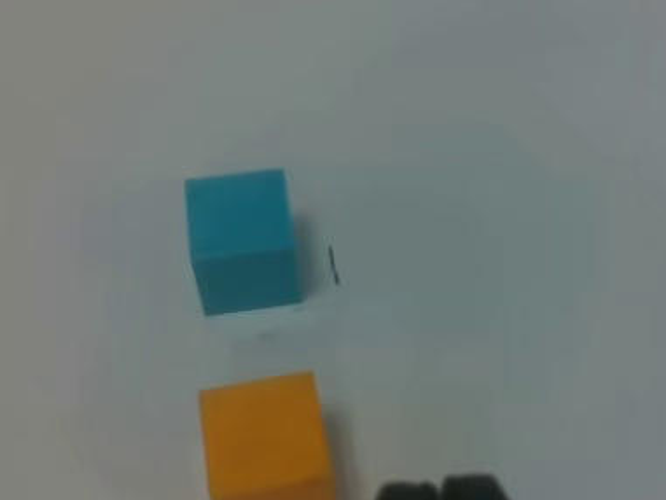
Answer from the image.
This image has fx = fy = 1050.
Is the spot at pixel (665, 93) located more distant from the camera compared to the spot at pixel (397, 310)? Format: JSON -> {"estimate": true}
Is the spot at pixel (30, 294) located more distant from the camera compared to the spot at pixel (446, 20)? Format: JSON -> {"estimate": false}
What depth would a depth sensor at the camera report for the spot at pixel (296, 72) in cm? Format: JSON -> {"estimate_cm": 52.1}
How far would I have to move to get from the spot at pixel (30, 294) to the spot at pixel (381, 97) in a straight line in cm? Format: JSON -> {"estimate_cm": 18.6}
